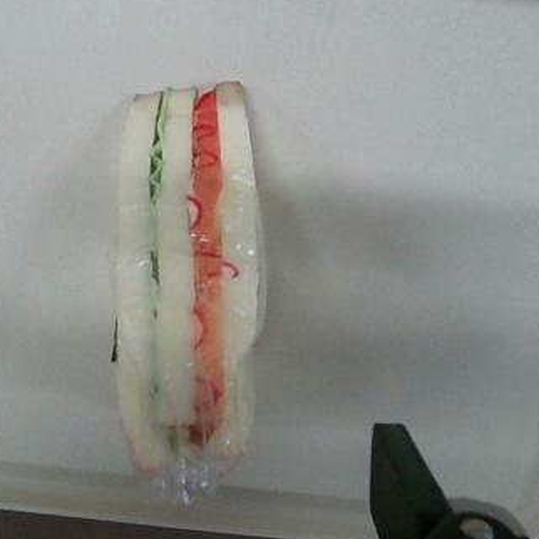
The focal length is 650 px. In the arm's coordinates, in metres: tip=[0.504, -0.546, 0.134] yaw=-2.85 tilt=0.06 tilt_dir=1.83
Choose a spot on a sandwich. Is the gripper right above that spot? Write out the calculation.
Sandwich: pixel (183, 285)
Going straight down, the gripper lands at: (193, 370)
Error right in the image ≈ -0.004 m
Error up in the image ≈ 0.021 m
Image right, in the arm's axes = (cos(yaw), sin(yaw)) = (cos(-2.85), sin(-2.85)) = (-0.958, -0.287)
Image up, in the arm's axes = (-sin(yaw), cos(yaw)) = (0.287, -0.958)
Move = error right × image right + error up × image up = -0.004 × (-0.958, -0.287) + 0.021 × (0.287, -0.958) = (0.010, -0.019) m
New position = tip + move = (0.504, -0.546) + (0.010, -0.019) = (0.514, -0.565) m
Distance to move = √(0.010² + (-0.019)²) = 0.021 m
Lined up (within 0.02 m)? 0.021 ≥ 0.02, so no
